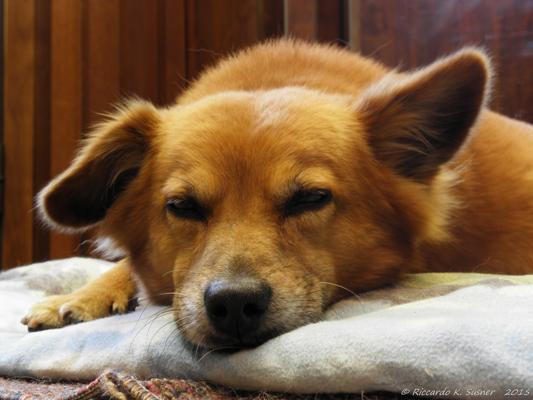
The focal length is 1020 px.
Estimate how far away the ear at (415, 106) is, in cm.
65.0
